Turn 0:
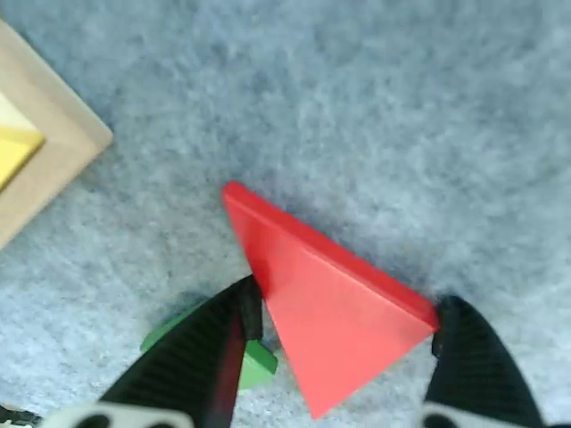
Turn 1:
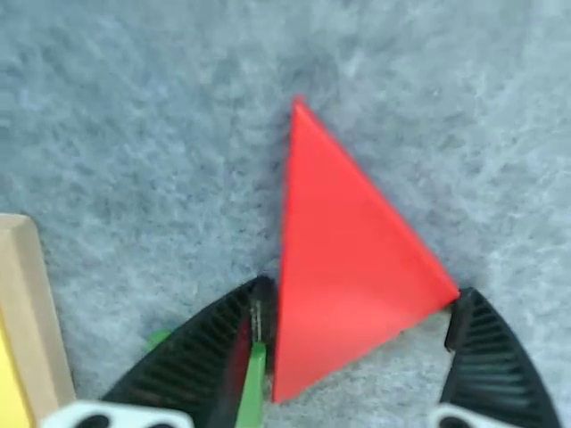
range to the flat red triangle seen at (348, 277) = 104 millimetres
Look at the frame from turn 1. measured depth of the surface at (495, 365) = 86 millimetres
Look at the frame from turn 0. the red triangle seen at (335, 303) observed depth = 107 millimetres
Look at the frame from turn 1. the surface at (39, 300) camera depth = 115 millimetres
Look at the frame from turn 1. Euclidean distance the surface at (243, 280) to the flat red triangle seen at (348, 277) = 32 millimetres
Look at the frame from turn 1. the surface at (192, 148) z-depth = 99 millimetres
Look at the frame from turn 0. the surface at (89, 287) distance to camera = 144 millimetres
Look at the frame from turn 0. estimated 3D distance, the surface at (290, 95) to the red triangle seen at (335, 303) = 55 millimetres
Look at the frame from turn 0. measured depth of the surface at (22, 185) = 113 millimetres
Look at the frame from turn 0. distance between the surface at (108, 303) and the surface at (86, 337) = 28 millimetres
